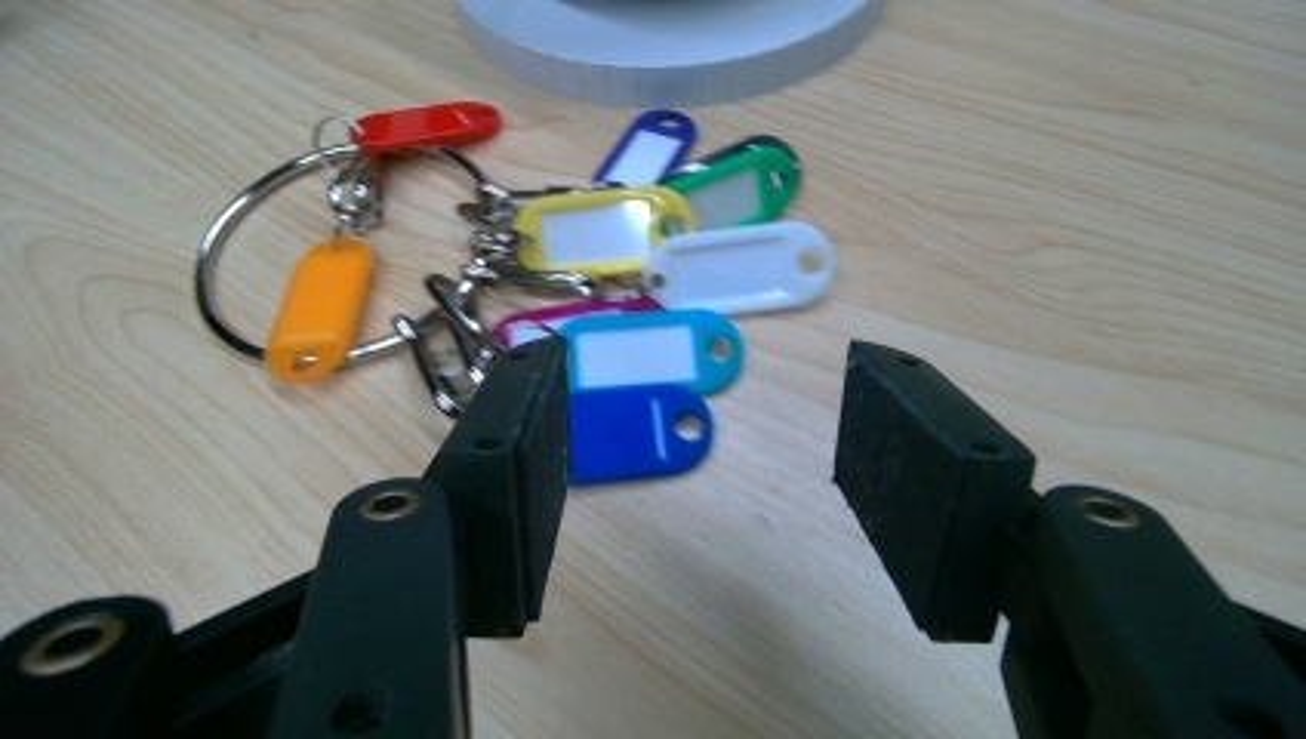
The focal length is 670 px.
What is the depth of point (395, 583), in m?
0.059
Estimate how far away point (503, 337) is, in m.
0.166
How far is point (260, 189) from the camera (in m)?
0.208
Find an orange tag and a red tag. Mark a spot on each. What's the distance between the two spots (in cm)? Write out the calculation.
Orange tag: pixel (318, 309), depth ≈ 17.1 cm
Red tag: pixel (426, 127), depth ≈ 20.8 cm
Gap across the image ≈ 6.2 cm
Depth gap = 20.8 - 17.1 = 3.7 cm
Total distance = √(gap across the image² + depth gap²) = √(6.2² + 3.7²) = 7.2 cm
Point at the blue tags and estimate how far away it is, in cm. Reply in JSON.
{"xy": [642, 429], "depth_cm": 15.3}
